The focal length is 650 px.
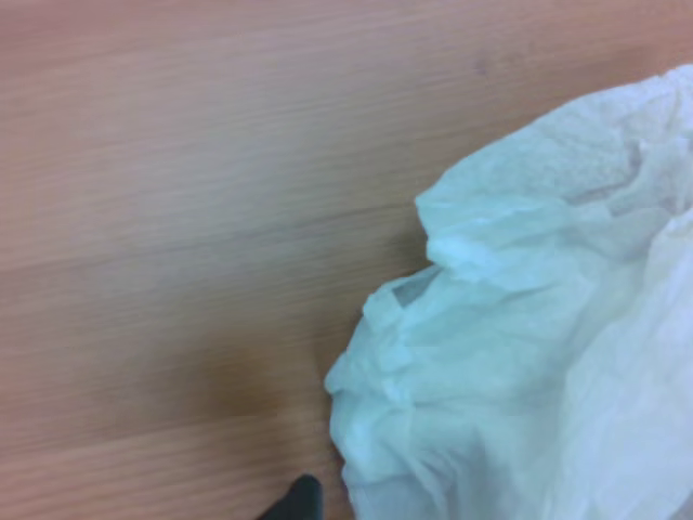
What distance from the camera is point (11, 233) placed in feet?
0.49

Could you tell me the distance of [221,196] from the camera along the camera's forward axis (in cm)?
15.1

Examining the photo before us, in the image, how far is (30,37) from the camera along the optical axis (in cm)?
14.8

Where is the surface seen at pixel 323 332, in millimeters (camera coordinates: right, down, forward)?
(-8, 16, 151)

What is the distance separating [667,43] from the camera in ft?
0.52

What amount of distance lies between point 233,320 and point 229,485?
0.04 m

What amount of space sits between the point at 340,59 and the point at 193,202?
48 mm

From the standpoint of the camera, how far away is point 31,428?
0.15 meters

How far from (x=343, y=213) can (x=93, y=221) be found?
0.188 feet

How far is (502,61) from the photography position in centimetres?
15.5

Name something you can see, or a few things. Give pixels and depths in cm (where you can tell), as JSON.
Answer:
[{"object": "table", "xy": [184, 217], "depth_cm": 15.1}, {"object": "tissue", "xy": [541, 337]}]

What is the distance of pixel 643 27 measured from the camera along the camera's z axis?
15.7 cm

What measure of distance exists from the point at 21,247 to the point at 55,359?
27 mm

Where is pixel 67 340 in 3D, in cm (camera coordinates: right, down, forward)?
(-6.6, 1.8, 15.0)

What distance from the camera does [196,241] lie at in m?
0.15
